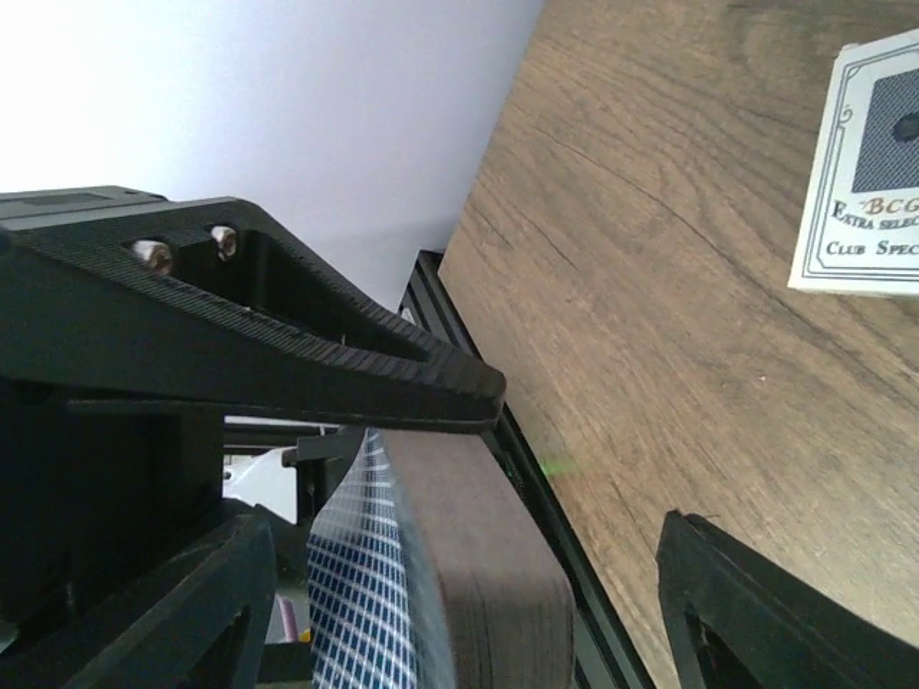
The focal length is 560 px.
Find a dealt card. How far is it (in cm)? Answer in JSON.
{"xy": [859, 223], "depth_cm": 19.7}
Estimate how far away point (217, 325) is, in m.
0.081
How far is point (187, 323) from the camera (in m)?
0.080
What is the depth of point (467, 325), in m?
0.503
